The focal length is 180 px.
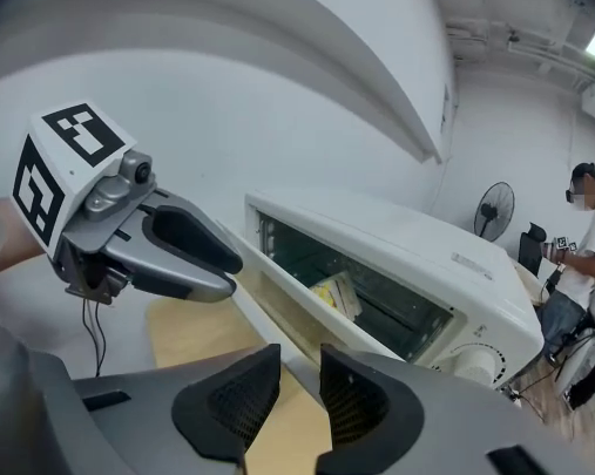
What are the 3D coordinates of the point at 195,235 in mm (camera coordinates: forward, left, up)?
(161, 100, 4)

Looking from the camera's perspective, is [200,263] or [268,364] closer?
[268,364]

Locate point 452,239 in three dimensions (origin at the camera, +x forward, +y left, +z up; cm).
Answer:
(19.8, -21.2, 0.3)

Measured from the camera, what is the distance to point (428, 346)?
131mm

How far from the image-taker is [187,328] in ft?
1.099

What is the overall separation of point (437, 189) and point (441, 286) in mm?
2809

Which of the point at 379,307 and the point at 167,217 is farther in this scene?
the point at 379,307

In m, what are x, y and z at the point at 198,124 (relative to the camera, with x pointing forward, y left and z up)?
(0.347, 0.222, 0.263)

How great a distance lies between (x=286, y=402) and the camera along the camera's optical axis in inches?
8.54

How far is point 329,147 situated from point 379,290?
0.554 meters

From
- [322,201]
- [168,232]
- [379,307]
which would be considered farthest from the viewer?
[379,307]

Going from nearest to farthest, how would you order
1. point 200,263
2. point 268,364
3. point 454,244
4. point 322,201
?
1. point 268,364
2. point 200,263
3. point 454,244
4. point 322,201

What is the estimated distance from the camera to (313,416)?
19.7 centimetres

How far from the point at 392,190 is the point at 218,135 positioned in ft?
4.299

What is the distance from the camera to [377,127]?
33.59 inches

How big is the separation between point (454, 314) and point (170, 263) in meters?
0.223

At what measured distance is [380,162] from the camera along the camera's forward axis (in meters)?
1.005

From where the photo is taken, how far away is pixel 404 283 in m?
0.138

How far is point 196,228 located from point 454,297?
23.1cm

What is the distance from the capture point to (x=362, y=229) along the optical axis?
0.187 meters

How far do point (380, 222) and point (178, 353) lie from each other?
0.441 meters

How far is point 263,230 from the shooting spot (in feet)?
1.120

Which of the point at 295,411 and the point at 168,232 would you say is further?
the point at 295,411
